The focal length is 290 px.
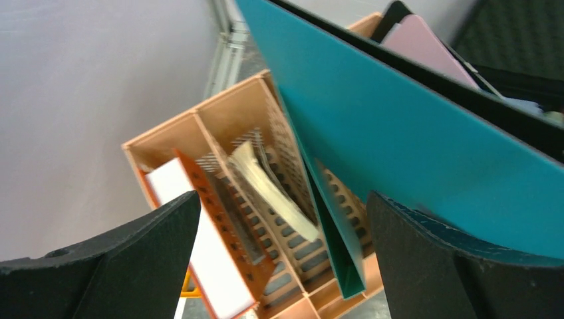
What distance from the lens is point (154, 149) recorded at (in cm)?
32.6

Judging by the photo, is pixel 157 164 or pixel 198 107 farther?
pixel 157 164

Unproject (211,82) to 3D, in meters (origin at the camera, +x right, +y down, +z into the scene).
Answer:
(-0.170, -0.178, 0.651)

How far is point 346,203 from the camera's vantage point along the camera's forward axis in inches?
20.38

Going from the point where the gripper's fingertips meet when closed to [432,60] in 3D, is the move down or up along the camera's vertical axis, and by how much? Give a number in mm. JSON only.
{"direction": "up", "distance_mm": 121}

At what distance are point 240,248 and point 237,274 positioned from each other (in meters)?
0.061

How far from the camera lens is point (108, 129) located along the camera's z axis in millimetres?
369

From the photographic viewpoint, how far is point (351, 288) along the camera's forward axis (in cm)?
23.8

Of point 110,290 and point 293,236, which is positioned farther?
point 293,236

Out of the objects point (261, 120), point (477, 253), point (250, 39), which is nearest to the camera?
point (477, 253)

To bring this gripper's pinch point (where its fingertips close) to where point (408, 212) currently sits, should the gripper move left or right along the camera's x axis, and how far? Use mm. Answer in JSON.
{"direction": "right", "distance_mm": 49}

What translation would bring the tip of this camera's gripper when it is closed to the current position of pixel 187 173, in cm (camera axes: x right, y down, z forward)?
(-10.0, -0.5, 14.8)

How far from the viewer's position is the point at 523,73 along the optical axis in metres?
0.564

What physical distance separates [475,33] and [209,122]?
50.9 centimetres

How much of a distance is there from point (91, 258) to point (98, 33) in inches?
13.74

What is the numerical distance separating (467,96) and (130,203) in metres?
0.465

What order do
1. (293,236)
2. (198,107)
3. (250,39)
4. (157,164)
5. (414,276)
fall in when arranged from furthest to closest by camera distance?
1. (250,39)
2. (293,236)
3. (157,164)
4. (198,107)
5. (414,276)

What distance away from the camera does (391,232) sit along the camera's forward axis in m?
0.114

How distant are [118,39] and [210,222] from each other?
0.263 meters

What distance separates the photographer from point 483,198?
13.9 cm

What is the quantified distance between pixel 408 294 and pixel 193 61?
1.885 ft

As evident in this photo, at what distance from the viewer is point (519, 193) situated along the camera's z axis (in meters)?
0.117

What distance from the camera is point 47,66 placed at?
270 millimetres

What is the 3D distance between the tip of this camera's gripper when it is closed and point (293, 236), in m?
0.403

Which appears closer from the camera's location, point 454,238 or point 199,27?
point 454,238

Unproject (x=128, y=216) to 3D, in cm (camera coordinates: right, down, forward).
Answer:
(-24.7, 8.8, 44.5)

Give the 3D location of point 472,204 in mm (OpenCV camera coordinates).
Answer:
(98, 23, 150)
